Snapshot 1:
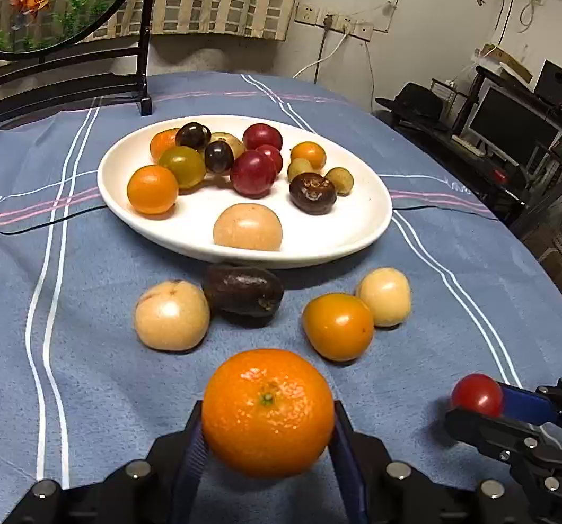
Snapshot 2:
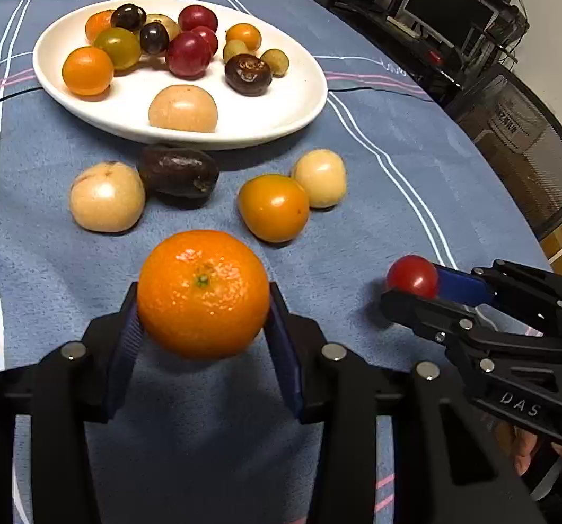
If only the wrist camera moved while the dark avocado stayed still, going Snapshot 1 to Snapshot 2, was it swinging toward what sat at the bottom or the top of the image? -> the bottom
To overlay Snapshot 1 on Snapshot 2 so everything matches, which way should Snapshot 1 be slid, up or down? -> up
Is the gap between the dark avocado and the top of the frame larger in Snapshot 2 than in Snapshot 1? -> no
